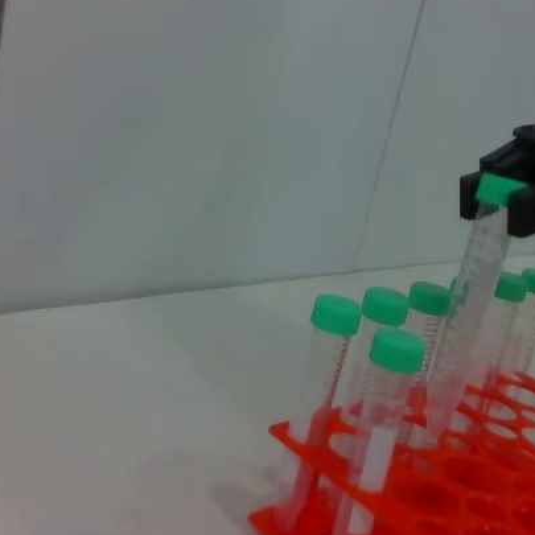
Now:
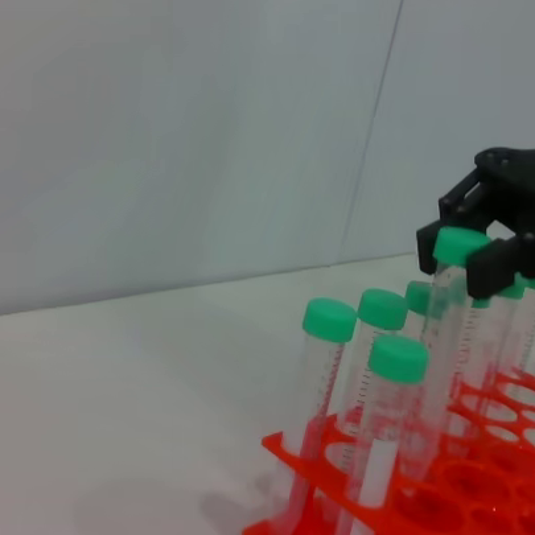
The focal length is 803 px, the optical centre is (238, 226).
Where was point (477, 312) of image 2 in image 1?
[483, 310]
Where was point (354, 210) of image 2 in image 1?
[369, 219]
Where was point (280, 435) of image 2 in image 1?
[287, 424]
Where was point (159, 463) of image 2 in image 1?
[172, 451]
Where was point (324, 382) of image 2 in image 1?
[329, 374]
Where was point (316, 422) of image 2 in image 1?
[321, 412]
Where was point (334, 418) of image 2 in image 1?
[339, 410]
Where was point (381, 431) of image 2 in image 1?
[381, 420]
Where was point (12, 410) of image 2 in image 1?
[35, 398]
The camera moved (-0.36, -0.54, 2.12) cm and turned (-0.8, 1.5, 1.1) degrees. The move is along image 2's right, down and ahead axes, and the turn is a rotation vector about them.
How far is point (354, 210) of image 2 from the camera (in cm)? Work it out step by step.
Same point in image 1: (369, 219)
Lens distortion: small
With the camera's turn undone = (369, 219) rotated by (0.8, -1.5, -1.1) degrees = (347, 206)
Shift in x = 347 - 354 = -7 px, too small to triangulate
Depth ~ 75.6 cm
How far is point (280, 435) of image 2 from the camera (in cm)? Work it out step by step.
Same point in image 1: (287, 424)
Lens distortion: small
With the camera's turn undone = (287, 424) rotated by (0.8, -1.5, -1.1) degrees = (269, 411)
Shift in y = 411 - 435 = -24 px
Pixels from centre = 411 - 226 = 185 px
Depth = (focal length * move down - pixels from centre * move ahead) / shift = (803 * (-0.54) - 185 * 2.12) / (-24) = (-433.62 - 392.2) / (-24) = -825.82 / (-24) = 34.4 cm
